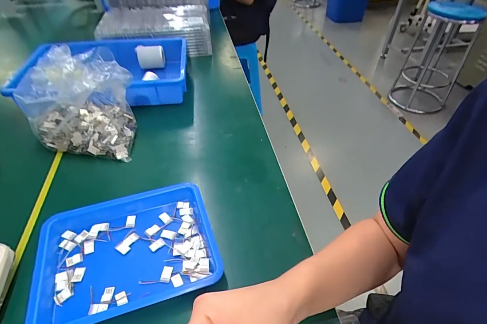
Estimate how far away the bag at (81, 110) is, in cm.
51.3
